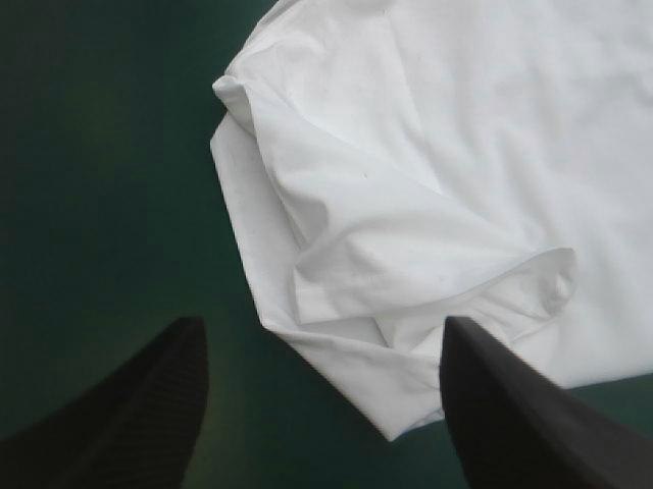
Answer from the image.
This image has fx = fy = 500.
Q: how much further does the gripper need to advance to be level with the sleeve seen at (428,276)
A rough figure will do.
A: 14 centimetres
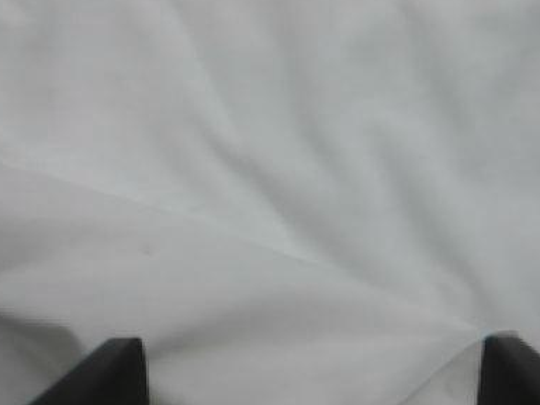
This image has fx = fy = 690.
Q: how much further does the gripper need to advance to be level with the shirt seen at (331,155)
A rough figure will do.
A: 13 centimetres
